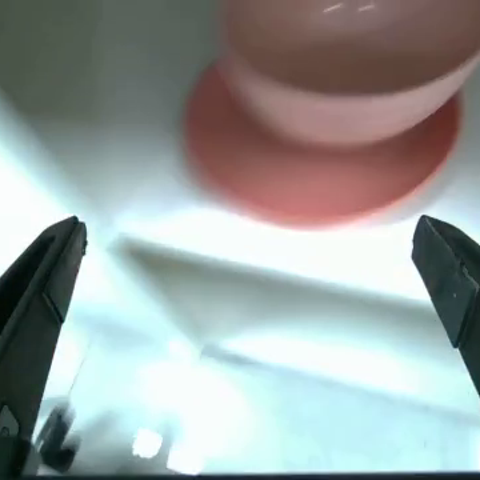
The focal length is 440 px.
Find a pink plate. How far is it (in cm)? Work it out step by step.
Position in the image: (298, 186)
Edges: (185, 137), (438, 169)
Apparent size = sqrt((438 - 185)^2 + (169 - 137)^2) = 255 px
Real size: about 15.3 cm
Depth = focal length * real size / apparent size = 440 * 15.3 / 255 = 26.4 cm
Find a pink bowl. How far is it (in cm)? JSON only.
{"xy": [346, 68], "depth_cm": 29.1}
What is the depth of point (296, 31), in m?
0.293
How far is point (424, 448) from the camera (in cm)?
54.4
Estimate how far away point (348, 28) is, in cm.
29.2
